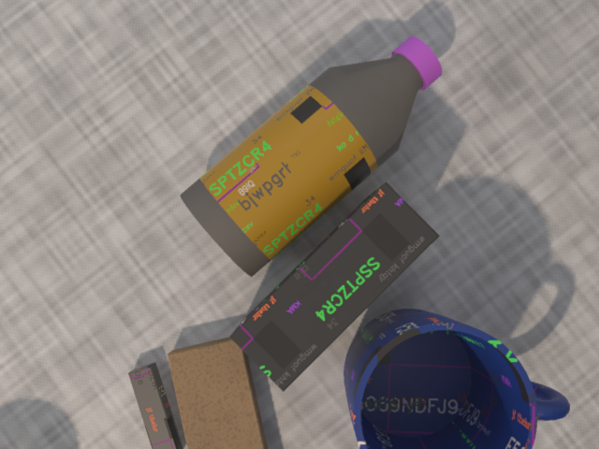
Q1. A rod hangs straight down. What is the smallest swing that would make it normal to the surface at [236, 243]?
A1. around 25°

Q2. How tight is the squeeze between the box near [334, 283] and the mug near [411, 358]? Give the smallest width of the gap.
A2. around 17 millimeters

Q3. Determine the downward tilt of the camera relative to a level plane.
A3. around 88°

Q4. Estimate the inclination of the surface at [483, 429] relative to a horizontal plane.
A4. around 89°

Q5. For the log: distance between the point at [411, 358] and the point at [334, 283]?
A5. around 110 millimeters

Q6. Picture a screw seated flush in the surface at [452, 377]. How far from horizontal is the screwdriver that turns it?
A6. around 90°

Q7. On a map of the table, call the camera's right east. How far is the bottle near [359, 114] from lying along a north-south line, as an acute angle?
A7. around 49°

